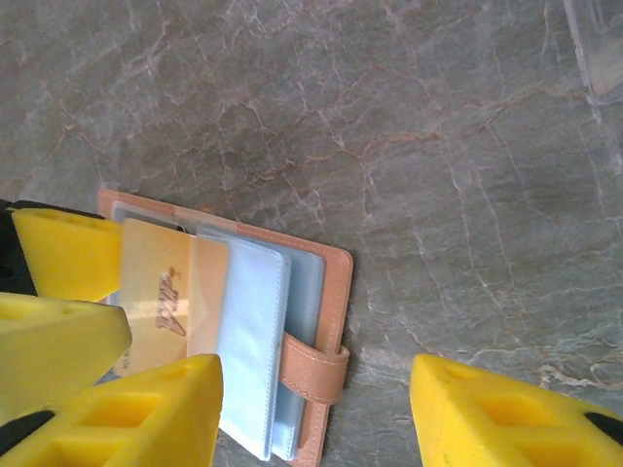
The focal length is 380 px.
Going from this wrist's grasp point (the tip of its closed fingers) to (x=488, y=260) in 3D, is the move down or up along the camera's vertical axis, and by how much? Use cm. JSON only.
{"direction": "up", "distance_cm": 2.5}

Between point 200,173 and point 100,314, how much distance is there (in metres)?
0.096

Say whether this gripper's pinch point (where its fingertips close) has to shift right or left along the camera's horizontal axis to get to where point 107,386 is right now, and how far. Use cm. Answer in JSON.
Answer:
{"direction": "left", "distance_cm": 4.1}

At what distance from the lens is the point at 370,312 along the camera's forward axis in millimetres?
153

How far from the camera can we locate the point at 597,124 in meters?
0.112

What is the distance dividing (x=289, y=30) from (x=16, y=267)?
6.30 inches

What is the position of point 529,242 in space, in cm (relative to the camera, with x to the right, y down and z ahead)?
(7.0, 0.4, 12.3)

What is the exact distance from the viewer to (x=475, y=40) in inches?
4.92

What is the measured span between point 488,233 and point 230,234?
4.33 inches

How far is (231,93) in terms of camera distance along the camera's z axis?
0.577ft

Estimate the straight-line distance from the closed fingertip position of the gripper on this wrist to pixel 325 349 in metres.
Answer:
0.069

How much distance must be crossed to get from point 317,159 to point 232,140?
47 millimetres

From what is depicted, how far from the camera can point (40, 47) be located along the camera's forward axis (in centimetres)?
24.8

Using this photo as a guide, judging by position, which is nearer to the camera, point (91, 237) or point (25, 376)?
point (25, 376)

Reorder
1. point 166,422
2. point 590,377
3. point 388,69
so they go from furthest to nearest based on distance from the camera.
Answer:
1. point 388,69
2. point 590,377
3. point 166,422

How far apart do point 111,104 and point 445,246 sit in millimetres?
200

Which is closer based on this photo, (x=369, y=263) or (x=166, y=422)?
(x=166, y=422)

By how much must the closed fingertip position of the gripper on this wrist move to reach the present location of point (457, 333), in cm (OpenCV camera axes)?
(5.1, 0.2, 4.4)

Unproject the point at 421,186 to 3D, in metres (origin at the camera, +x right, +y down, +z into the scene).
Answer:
(0.038, -0.016, 0.138)

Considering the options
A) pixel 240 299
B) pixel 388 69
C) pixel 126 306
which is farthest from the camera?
pixel 126 306

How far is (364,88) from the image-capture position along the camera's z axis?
0.145m

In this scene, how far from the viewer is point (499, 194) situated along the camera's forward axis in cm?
12.6

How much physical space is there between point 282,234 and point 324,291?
3.1 cm

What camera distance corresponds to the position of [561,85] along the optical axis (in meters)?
0.115

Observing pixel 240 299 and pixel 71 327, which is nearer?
pixel 71 327

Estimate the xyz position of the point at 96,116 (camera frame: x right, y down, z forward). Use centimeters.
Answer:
(-13.1, -6.8, 22.6)

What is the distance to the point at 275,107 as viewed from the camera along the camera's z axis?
0.541 feet
